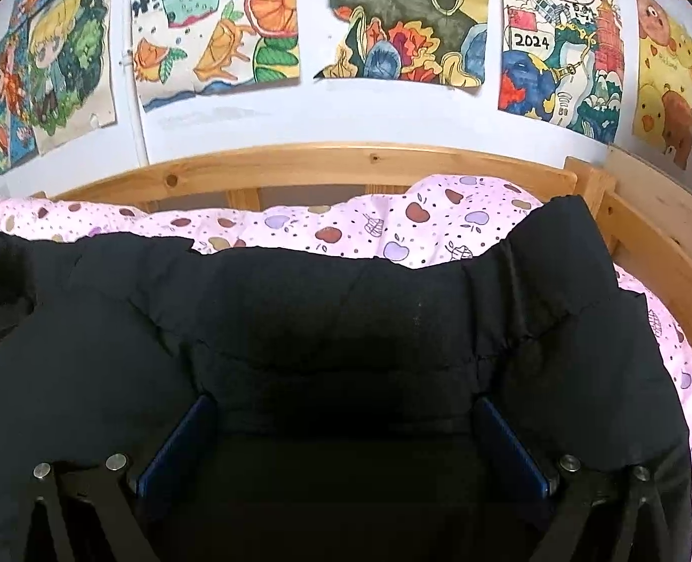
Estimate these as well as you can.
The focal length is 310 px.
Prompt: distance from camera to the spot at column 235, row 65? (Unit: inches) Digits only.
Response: 13.2

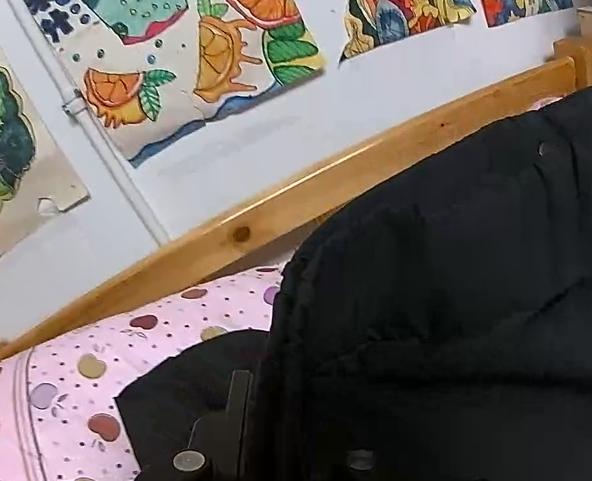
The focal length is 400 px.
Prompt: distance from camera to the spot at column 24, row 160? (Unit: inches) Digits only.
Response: 14.9

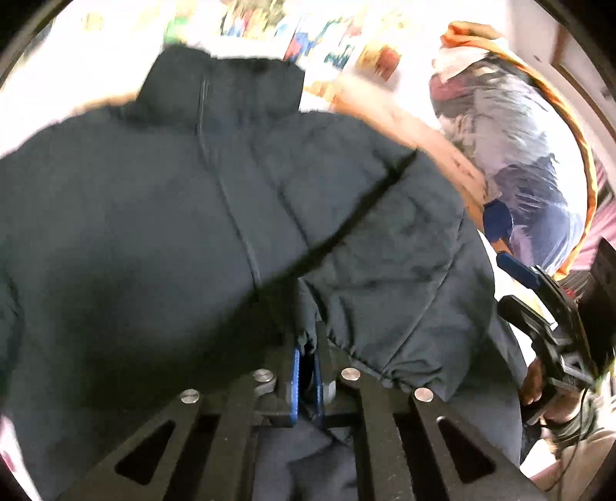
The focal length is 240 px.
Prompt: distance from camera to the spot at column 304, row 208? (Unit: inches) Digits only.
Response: 8.7

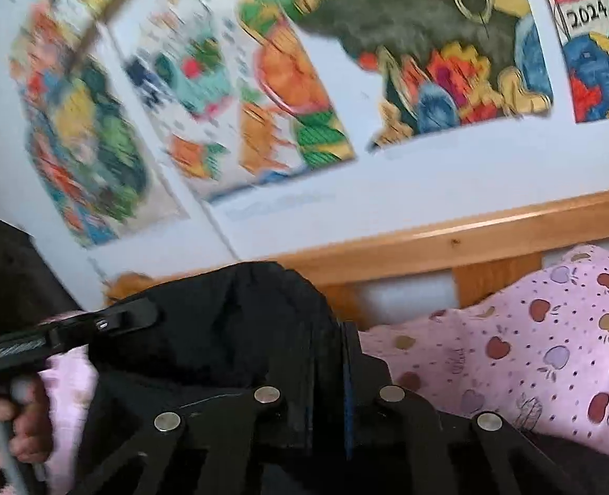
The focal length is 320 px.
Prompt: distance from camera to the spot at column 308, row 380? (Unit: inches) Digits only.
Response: 3.2

